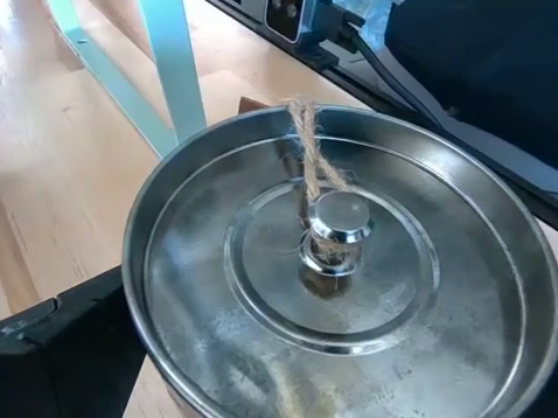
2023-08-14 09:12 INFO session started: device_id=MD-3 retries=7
1. Please estimate the fingertips' distance from the point near (339, 244). Give it in mm. Reply in plain English.
The distance from the fingertips to the point near (339, 244) is 31 millimetres.
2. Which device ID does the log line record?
The log line records the device ID as MD-3.
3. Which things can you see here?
I can see a round metal lid with a knob and some twine, a wooden surface, a pale blue-green frame, a black cable and some dark equipment.
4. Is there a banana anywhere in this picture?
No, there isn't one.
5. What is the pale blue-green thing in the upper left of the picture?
It looks like a flat, angled frame or bracket resting on the wooden surface.
